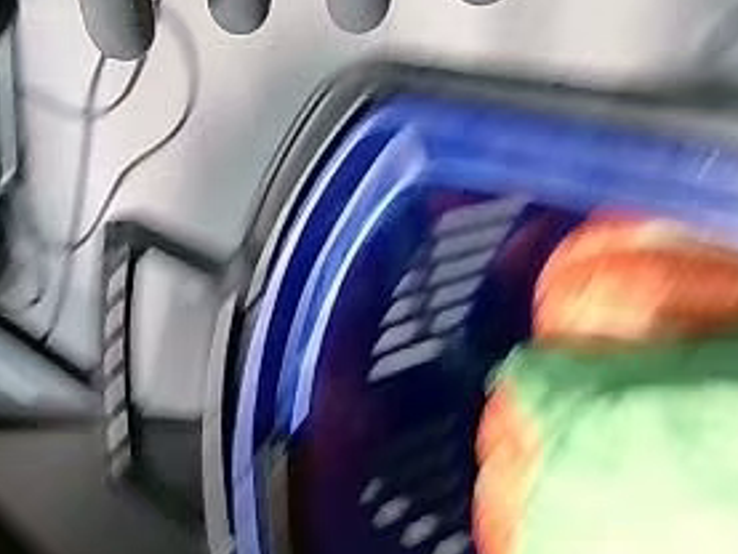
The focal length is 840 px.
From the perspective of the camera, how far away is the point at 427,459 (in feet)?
1.338

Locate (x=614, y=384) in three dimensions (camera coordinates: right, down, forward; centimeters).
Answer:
(6.8, 2.9, 24.6)

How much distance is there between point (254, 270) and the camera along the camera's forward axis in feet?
1.026

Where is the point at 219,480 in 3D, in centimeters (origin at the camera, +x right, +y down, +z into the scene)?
(-6.3, 8.4, 35.3)

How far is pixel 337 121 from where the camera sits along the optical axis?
28.8cm

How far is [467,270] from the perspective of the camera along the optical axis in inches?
14.58

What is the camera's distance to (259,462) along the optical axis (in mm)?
346

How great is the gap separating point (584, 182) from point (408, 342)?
134 mm

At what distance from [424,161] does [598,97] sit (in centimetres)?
5.9

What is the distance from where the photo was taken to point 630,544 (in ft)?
0.775

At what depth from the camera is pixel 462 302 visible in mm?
382

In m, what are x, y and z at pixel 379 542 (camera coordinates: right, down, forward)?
(0.004, 0.121, 0.399)

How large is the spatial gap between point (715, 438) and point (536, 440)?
4.5cm

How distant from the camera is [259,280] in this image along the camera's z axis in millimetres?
313

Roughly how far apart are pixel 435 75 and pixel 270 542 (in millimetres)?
201

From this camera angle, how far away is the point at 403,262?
1.112 feet

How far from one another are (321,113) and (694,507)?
0.541ft

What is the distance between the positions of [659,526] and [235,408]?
168 millimetres
